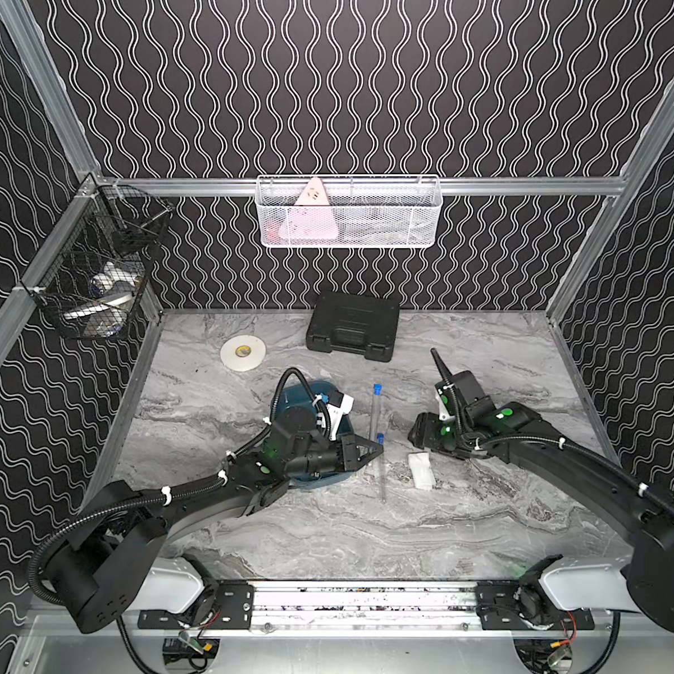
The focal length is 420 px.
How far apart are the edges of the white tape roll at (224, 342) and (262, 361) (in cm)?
11.8
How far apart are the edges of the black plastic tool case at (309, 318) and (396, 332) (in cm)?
23.7
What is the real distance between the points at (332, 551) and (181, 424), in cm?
46.1
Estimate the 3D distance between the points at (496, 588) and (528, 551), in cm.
10.7
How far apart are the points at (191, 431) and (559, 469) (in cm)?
77.5
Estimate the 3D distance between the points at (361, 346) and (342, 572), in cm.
53.9
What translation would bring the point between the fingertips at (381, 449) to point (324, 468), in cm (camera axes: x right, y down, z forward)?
-10.6, 1.7, -6.9
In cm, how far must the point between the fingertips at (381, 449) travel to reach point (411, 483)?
17.4
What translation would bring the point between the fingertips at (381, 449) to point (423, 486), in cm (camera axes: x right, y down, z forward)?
10.4, 10.7, 11.8
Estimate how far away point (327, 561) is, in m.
0.817
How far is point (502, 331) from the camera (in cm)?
119.6
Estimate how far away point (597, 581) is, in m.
0.542
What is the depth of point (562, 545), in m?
0.837
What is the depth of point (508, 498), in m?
0.890
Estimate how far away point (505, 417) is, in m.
0.609
